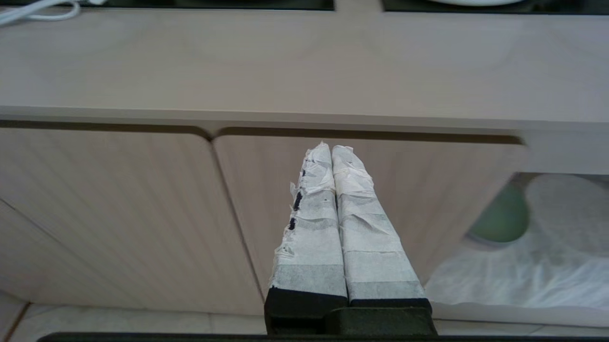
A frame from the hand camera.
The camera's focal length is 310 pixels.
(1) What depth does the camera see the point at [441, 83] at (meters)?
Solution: Around 0.393 m.
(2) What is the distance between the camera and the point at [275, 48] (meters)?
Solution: Maybe 0.449 m.
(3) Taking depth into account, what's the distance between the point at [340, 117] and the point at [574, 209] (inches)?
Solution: It comes to 30.3 in.
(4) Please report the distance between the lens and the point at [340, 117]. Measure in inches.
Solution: I'd estimate 14.1 in.
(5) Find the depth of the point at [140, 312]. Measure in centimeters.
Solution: It's 105.9 cm away.
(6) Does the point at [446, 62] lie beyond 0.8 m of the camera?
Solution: no
